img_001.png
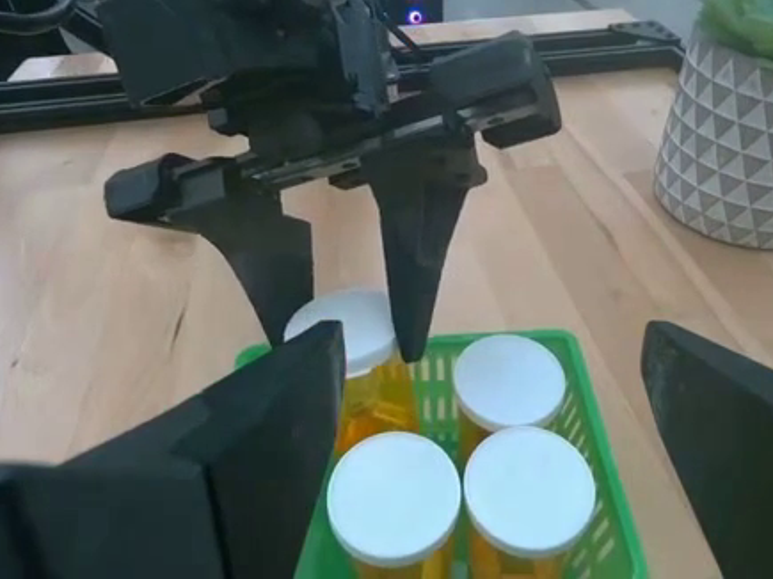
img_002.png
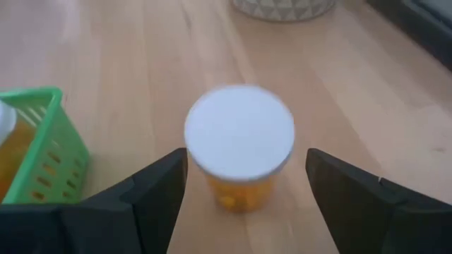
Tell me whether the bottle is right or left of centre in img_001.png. Right
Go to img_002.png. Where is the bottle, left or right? Left
